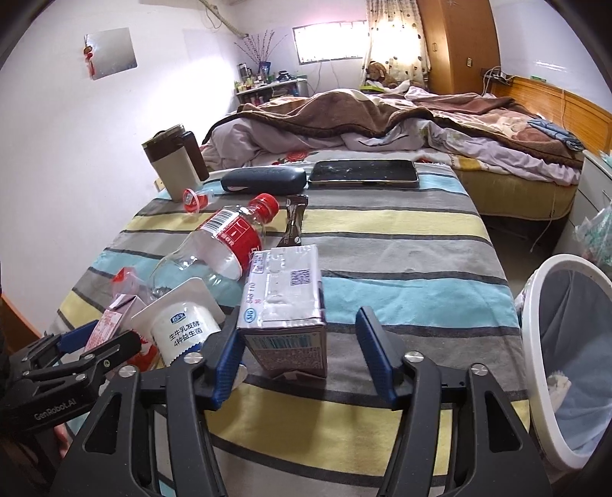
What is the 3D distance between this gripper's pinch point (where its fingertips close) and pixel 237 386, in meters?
0.070

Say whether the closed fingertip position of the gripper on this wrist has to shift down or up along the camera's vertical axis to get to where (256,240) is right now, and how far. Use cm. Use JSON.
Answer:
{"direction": "up", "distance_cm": 4.8}

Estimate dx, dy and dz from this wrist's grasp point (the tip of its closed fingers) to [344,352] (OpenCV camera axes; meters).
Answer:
(0.028, 0.029, 0.016)

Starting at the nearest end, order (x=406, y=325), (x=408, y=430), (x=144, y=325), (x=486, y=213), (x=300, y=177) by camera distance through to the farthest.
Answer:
(x=408, y=430)
(x=144, y=325)
(x=406, y=325)
(x=300, y=177)
(x=486, y=213)

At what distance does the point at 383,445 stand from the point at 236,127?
2.749ft

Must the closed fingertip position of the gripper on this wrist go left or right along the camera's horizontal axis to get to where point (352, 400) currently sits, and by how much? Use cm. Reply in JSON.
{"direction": "right", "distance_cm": 3.0}

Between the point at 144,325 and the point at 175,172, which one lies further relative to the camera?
the point at 175,172

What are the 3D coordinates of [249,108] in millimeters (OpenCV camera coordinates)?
(-265, -764, 1056)

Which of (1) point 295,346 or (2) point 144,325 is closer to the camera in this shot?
(1) point 295,346

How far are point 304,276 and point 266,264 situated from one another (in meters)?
0.022

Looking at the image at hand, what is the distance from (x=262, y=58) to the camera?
6.817 ft

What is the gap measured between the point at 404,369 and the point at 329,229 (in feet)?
0.615

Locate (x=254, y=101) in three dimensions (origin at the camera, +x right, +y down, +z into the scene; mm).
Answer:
(-513, -1736, 2261)

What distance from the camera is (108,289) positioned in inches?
9.45

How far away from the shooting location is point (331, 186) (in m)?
0.316

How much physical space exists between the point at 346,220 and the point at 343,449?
21.7 cm

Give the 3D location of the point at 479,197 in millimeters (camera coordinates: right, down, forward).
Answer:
(592, -185, 593)

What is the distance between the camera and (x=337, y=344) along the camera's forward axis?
0.496ft

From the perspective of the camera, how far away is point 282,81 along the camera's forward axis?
6.781 feet

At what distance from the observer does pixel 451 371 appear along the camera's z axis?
0.225 ft

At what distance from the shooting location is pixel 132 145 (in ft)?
3.662

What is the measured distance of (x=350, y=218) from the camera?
255 millimetres

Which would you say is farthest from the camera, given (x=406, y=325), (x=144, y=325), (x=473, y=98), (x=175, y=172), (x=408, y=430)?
(x=473, y=98)

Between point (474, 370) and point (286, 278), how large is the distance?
9.1 centimetres

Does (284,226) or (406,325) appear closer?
(406,325)

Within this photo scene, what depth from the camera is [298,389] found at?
0.131m

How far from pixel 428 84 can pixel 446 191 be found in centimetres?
270.7
